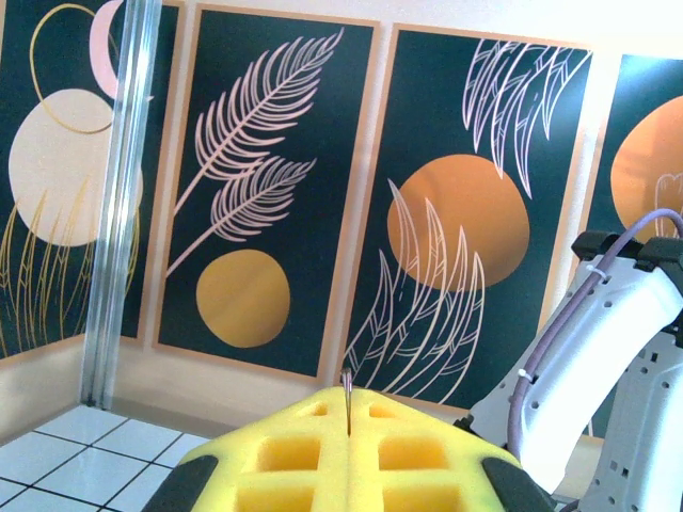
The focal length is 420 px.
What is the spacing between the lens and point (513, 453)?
0.942ft

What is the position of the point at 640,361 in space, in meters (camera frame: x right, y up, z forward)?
(0.261, -0.089, 0.362)

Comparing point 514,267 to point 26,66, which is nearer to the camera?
point 26,66

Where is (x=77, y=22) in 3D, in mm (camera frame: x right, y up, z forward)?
(-394, 354, 628)

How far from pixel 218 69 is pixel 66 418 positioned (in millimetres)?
641

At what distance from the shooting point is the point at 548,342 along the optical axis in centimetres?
32.3

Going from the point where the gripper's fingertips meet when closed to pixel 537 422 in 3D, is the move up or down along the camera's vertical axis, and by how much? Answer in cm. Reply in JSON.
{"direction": "down", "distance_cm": 8.1}

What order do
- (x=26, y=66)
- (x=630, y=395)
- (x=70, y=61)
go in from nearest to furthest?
(x=630, y=395) < (x=26, y=66) < (x=70, y=61)

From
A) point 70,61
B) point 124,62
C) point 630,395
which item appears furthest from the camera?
point 124,62

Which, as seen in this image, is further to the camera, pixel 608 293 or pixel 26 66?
pixel 26 66

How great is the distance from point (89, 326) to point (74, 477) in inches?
11.61

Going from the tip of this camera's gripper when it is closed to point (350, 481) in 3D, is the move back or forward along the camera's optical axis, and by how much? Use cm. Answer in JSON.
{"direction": "back", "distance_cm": 3.4}

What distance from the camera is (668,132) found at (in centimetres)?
65.2

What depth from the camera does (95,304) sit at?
76.9 cm

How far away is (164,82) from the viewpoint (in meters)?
0.755

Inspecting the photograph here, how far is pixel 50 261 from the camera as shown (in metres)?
0.660

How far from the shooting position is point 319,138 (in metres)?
0.726

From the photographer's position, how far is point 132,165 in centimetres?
76.2

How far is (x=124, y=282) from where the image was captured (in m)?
0.788

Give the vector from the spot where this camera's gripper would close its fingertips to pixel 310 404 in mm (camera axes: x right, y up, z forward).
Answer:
(-7, 5, -11)

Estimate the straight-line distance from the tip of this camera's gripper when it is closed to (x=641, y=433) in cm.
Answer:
38.0

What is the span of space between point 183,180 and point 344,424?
2.513ft

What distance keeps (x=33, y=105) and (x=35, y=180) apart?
105 mm

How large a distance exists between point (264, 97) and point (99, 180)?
1.058ft

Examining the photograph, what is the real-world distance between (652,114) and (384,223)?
450 millimetres

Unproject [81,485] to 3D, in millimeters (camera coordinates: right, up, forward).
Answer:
(-331, -293, 537)

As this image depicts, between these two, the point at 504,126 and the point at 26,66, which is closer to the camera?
the point at 26,66
